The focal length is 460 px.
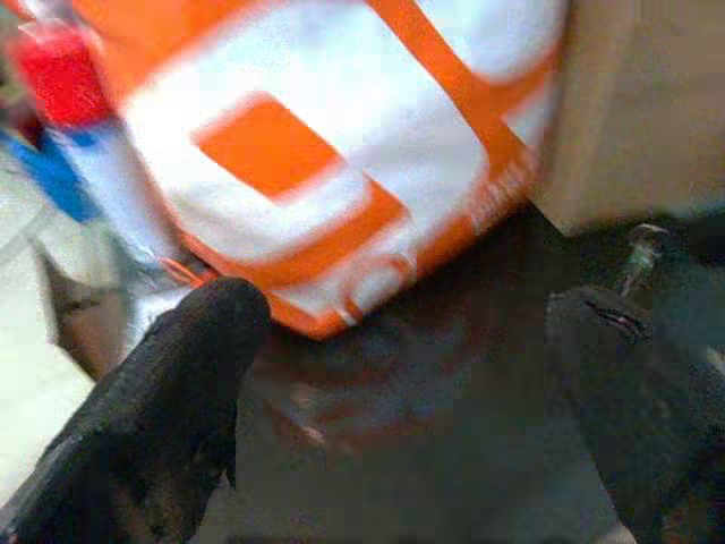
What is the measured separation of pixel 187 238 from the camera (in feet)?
1.000

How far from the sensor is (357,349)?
0.322 metres

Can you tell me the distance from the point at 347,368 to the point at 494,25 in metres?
0.227

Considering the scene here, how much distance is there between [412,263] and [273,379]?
0.126 metres

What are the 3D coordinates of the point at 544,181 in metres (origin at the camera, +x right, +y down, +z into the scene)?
(0.148, -0.075, 0.382)

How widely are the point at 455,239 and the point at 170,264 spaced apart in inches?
9.41

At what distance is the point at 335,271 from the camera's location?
30.1 centimetres

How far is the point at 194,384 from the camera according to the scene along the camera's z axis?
7.0cm

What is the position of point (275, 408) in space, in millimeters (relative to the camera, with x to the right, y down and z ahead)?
(-59, 89, 300)

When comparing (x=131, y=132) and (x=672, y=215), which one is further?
(x=672, y=215)

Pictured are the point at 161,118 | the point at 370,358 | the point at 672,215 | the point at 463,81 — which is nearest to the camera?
the point at 161,118

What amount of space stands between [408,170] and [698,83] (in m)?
0.217

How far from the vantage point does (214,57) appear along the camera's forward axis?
209 millimetres

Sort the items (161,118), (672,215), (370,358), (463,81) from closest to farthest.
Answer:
(161,118) < (463,81) < (370,358) < (672,215)

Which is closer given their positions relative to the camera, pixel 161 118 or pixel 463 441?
pixel 161 118

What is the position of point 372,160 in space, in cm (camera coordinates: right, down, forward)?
(0.3, -6.4, 26.2)

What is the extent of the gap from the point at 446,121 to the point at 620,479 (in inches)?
9.19

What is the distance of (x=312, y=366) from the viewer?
0.317m

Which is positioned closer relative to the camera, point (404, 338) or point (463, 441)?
point (463, 441)

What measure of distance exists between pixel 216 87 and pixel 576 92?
0.246m

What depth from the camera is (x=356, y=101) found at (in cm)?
23.8

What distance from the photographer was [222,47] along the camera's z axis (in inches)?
8.14

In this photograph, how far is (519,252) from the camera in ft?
1.200
